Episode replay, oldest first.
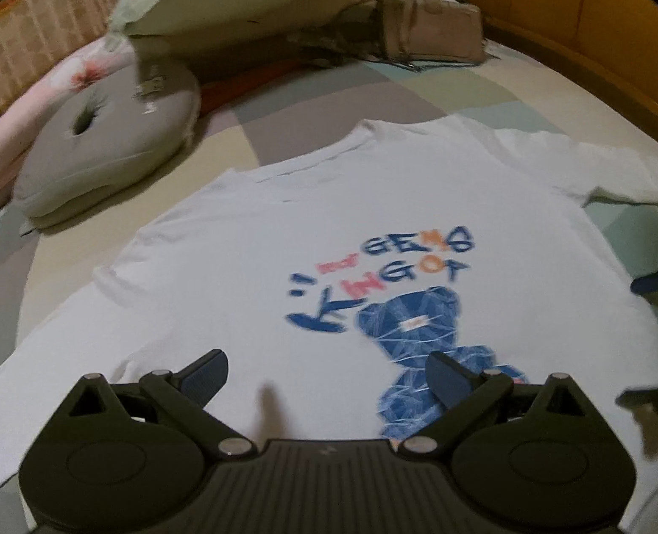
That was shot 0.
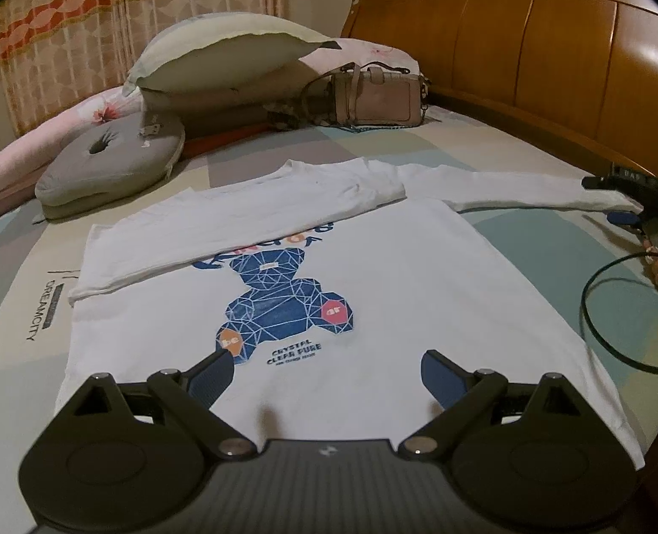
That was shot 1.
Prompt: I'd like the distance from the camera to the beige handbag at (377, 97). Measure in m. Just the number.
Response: 0.625

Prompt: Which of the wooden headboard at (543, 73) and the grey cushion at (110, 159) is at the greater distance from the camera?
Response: wooden headboard

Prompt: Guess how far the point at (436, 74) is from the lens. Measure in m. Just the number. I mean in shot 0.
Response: 0.423

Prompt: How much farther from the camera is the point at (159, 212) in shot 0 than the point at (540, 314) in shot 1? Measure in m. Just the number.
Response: 0.078

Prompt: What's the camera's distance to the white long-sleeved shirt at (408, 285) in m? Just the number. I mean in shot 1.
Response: 0.247

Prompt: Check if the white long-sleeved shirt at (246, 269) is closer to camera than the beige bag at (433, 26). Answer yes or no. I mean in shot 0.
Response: yes

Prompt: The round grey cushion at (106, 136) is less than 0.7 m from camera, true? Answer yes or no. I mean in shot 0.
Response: yes

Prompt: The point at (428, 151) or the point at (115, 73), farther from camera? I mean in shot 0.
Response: point at (115, 73)

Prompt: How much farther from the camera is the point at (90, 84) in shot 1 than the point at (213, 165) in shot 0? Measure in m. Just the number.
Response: 1.136

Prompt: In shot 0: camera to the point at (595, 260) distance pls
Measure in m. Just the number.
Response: 0.194

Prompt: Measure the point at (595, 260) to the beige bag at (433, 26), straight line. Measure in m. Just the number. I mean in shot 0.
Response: 0.481

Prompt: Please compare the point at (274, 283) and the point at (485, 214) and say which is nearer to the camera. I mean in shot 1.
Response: point at (274, 283)

